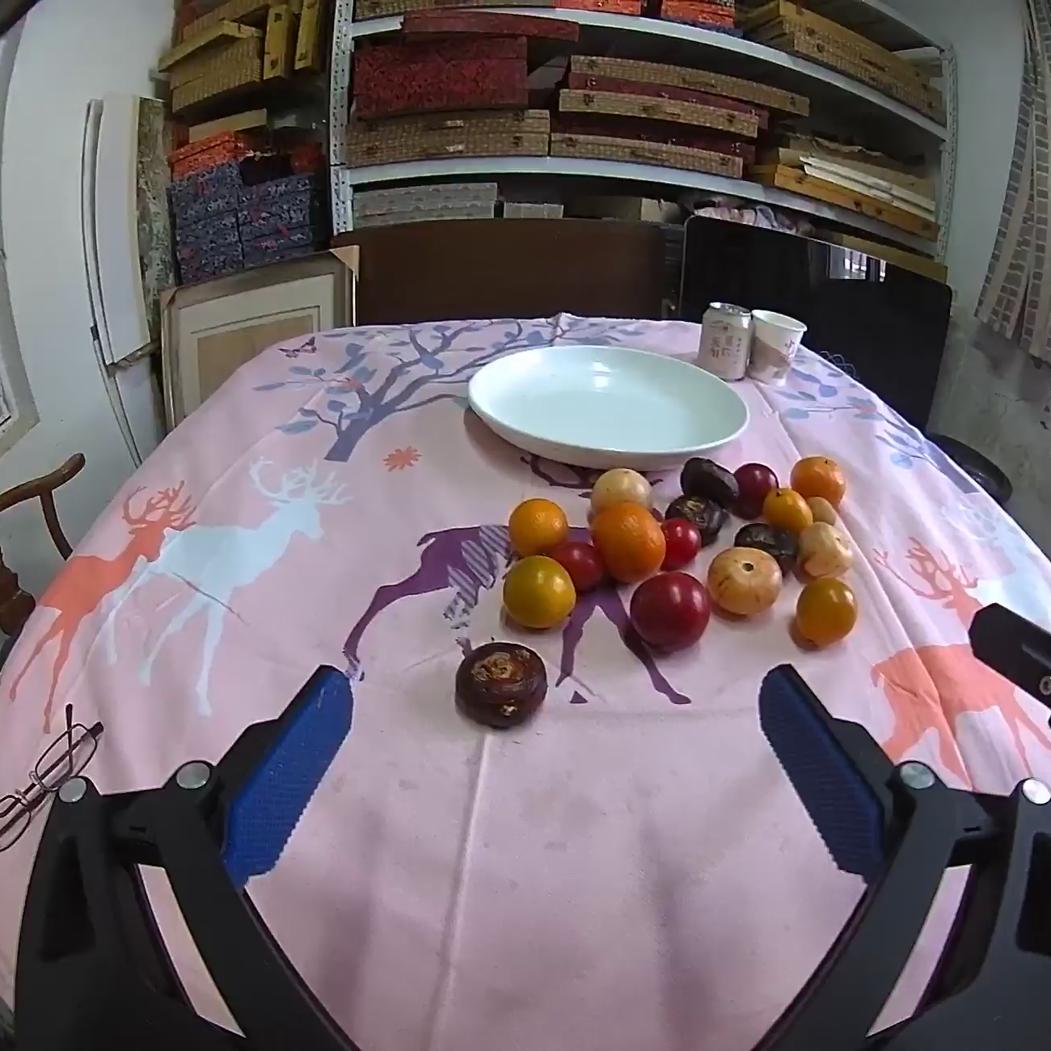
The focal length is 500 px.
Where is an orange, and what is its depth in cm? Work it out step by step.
Pixel: (626, 534)
Edge pixels: (601, 555), (659, 525)
Span in pixels = sqrt((659 - 601)**2 + (555 - 525)**2) = 65 px
Physical span ~ 3.7 cm
Distance from the camera = focal length * physical span / span in pixels = 500 * 3.7 / 65 = 28.5 cm
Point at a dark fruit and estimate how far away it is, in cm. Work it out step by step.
Pixel: (501, 680)
Edge pixels: (456, 681), (545, 689)
Span in pixels = sqrt((545 - 456)**2 + (689 - 681)**2) = 89 px
Physical span ~ 4.0 cm
Distance from the camera = focal length * physical span / span in pixels = 500 * 4.0 / 89 = 22.5 cm
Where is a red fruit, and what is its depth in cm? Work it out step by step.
Pixel: (672, 604)
Edge pixels: (630, 614), (709, 609)
Span in pixels = sqrt((709 - 630)**2 + (614 - 609)**2) = 79 px
Physical span ~ 4.0 cm
Distance from the camera = focal length * physical span / span in pixels = 500 * 4.0 / 79 = 25.3 cm
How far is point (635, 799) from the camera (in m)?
0.187
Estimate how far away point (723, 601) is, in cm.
26.7
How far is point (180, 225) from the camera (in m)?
0.986
